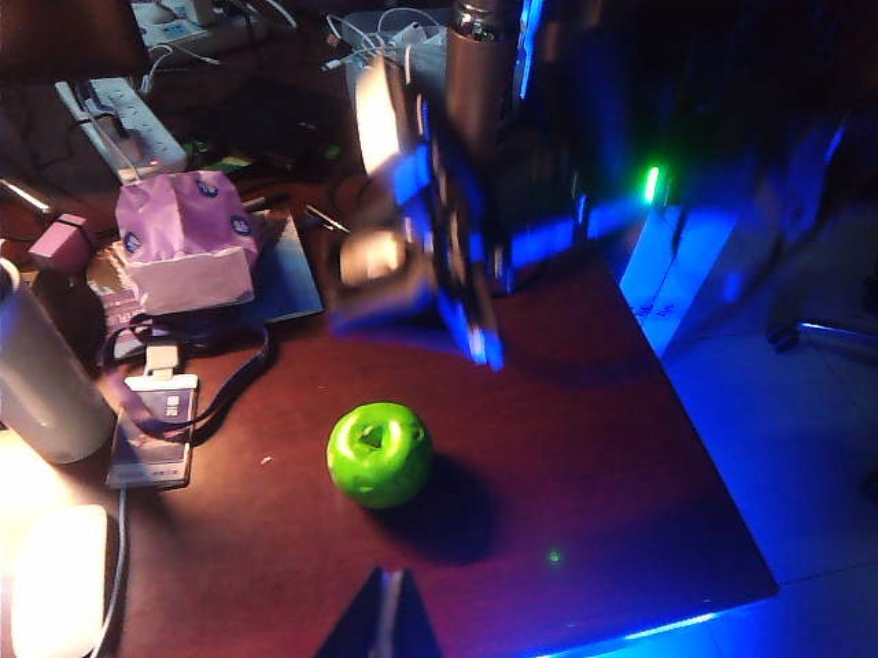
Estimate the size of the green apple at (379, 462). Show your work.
Real size: about 8.0 cm
Opposite edges: (379, 402), (379, 507)
Apparent size = 507 - 402 = 105 px
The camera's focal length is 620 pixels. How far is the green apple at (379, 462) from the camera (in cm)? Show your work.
Distance from the camera = focal length * real size / apparent size = 620 * 8.0 / 105 = 47.2 cm
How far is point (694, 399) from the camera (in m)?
1.519
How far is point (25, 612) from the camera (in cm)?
43.3
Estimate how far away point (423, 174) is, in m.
0.298
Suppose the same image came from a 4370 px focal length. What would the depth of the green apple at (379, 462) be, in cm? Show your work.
Distance from the camera = focal length * real size / apparent size = 4370 * 8.0 / 105 = 333.0 cm
